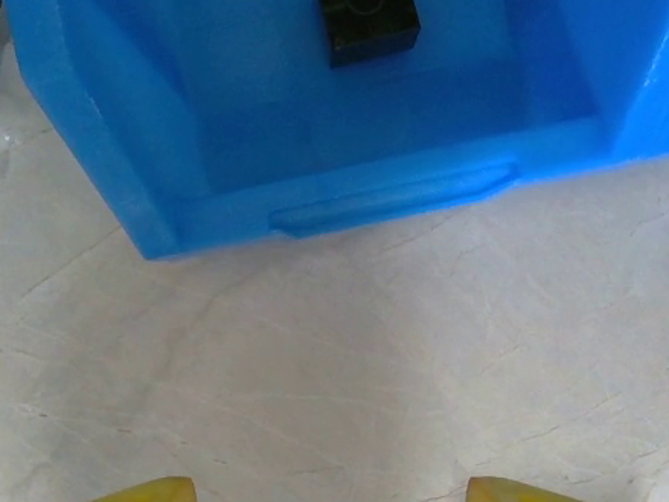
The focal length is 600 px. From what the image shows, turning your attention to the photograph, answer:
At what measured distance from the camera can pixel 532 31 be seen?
0.701 ft

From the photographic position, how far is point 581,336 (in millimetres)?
230

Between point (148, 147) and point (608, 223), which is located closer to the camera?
point (148, 147)

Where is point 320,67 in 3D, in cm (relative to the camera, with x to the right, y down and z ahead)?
(-0.5, -7.0, 23.2)

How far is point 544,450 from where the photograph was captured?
227mm

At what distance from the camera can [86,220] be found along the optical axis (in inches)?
9.09

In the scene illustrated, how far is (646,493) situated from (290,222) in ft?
0.57

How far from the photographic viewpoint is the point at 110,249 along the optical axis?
0.23 meters

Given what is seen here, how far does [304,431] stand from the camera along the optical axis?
227 mm

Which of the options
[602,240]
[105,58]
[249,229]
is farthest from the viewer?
[602,240]

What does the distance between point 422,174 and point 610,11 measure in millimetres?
65

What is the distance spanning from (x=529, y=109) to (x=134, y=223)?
0.15 meters

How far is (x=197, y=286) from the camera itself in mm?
230

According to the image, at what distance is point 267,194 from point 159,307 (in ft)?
0.26

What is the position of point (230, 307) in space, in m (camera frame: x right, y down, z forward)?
(-0.040, 0.022, 0.230)

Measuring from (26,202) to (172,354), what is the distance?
82mm

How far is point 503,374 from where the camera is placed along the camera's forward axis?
0.23 metres

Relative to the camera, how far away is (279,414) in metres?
0.23

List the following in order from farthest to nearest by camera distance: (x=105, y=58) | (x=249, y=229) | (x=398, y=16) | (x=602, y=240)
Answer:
(x=602, y=240), (x=398, y=16), (x=249, y=229), (x=105, y=58)

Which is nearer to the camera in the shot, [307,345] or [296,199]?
[296,199]

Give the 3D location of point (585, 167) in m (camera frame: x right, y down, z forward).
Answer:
(0.074, -0.025, 0.179)

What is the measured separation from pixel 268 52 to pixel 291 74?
1.2 cm

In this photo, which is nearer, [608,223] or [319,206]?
[319,206]
